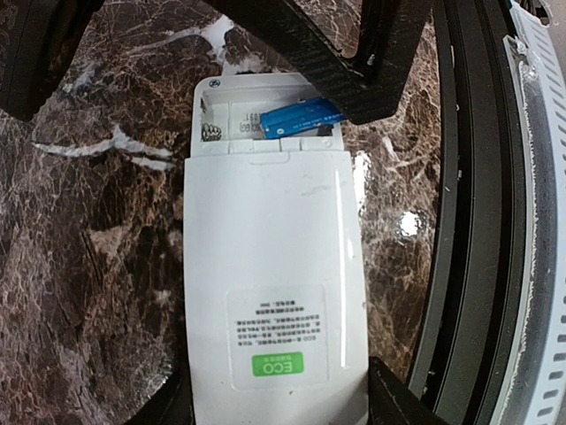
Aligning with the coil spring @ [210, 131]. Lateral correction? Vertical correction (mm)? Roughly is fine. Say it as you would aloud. Left: twenty-six millimetres, up: seventy-one millimetres
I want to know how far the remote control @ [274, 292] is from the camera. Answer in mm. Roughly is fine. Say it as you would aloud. Eighty-five millimetres
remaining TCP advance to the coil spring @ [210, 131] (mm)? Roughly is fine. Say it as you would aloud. Forty-six millimetres
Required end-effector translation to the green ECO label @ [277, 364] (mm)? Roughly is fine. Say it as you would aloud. Left: two millimetres, up: fourteen millimetres, back: seven millimetres
